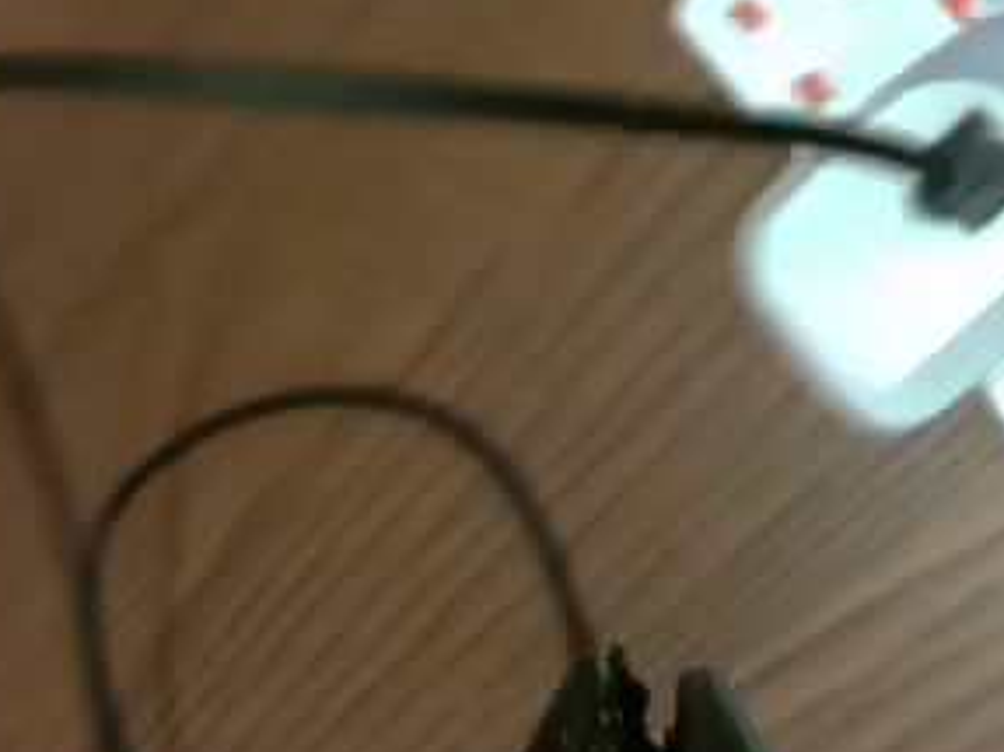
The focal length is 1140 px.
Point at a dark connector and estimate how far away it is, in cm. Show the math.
Position in the image: (977, 173)
Endpoints: (932, 213), (1003, 141)
Size in pixels = √((1003 - 932)² + (213 - 141)²) = 101 px
True size ≈ 1.6 cm
Distance from the camera = focal length × true size / size in pixels = 1140 × 1.6 / 101 = 18.1 cm
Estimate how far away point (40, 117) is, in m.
0.382
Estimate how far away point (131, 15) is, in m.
0.360
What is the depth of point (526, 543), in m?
0.291
